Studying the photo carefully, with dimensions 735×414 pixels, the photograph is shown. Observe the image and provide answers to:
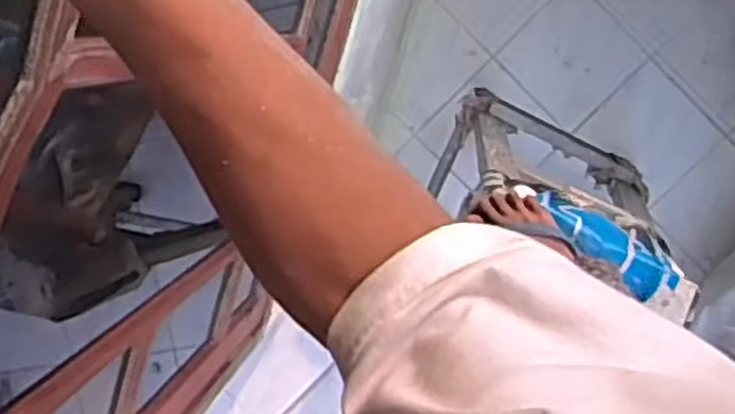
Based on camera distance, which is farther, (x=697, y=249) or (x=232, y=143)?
(x=697, y=249)

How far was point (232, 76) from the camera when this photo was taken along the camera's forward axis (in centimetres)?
31.9

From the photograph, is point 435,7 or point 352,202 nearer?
point 352,202

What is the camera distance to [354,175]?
34.5 centimetres

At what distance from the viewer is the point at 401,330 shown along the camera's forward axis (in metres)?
0.347

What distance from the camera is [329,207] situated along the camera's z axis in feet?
1.118

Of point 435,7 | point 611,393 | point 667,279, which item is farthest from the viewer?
point 435,7

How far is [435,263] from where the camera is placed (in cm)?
34.9

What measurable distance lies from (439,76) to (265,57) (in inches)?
75.74

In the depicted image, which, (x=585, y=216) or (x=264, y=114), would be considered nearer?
(x=264, y=114)

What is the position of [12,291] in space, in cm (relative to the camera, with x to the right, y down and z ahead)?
(-55.9, 13.2, 144.1)

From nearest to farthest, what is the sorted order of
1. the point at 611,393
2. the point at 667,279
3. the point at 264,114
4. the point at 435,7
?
the point at 611,393 → the point at 264,114 → the point at 667,279 → the point at 435,7

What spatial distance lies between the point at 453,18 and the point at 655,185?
2.299ft

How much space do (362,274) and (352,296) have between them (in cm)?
1.1

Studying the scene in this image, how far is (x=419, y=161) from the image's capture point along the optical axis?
2.291 meters

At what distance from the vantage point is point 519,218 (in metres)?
1.246

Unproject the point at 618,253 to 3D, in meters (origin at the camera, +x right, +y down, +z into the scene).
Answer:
(0.377, 0.070, 1.243)

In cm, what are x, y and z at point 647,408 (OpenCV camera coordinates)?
(9.6, 6.9, 28.4)

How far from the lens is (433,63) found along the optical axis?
2.190m

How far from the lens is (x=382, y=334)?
1.139ft

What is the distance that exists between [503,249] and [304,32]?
32.83 inches

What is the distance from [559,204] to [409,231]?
0.981 m
